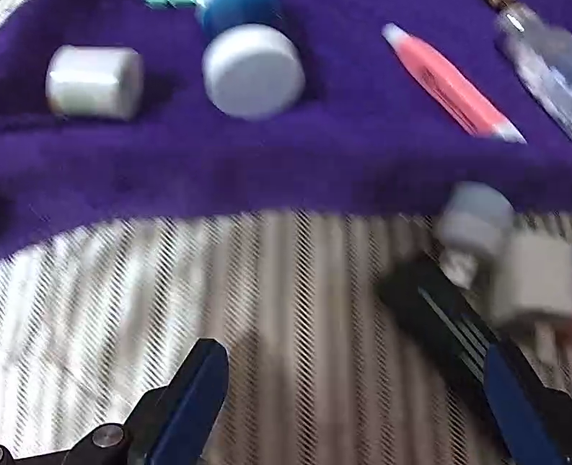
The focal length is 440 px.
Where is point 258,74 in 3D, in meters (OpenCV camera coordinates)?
(-0.011, -0.058, 0.156)

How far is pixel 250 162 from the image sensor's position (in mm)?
134

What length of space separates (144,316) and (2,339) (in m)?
0.056

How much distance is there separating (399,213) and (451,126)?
0.055 m

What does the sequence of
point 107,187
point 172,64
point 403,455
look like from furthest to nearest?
point 172,64
point 107,187
point 403,455

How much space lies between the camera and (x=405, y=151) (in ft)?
0.435

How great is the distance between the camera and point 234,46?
0.486 ft

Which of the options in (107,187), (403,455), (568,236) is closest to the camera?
(403,455)

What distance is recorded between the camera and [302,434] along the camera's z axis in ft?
0.399

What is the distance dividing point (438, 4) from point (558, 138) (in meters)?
0.115

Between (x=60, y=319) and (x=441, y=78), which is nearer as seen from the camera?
(x=60, y=319)

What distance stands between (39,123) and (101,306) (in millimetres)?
74

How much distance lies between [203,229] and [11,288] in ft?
0.251

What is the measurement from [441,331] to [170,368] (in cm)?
8.5

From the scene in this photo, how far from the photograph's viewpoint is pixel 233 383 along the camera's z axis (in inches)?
5.07

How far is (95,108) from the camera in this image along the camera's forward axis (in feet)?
0.512

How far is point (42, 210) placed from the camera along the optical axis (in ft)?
0.464

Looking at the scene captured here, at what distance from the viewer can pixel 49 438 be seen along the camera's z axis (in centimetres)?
11.5

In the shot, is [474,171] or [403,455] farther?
[474,171]

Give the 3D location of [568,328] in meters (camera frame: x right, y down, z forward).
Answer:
(0.094, 0.033, 0.125)

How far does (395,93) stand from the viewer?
18.9cm

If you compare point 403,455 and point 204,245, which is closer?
point 403,455

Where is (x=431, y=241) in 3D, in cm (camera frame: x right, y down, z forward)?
(5.3, 0.4, 15.7)
